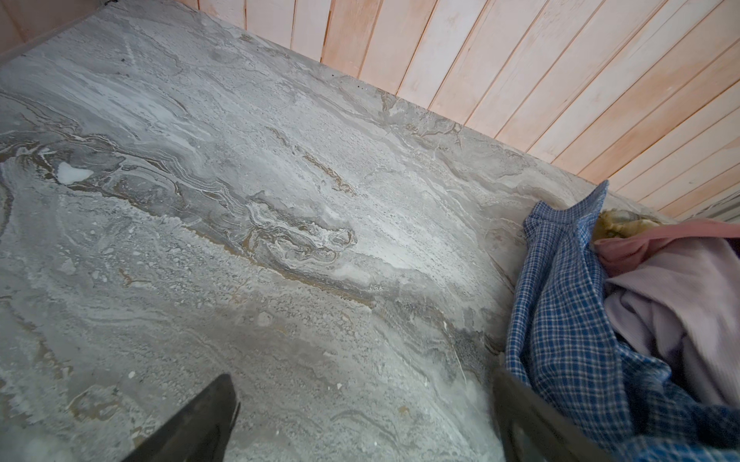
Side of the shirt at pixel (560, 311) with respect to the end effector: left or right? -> Right.
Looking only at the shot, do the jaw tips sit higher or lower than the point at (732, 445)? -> Higher.
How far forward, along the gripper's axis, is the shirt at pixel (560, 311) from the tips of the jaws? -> 106 millimeters.
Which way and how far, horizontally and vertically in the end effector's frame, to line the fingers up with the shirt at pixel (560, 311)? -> 169 millimeters to the right and 63 millimeters down.
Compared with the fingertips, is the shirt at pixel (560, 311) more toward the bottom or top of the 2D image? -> Top.
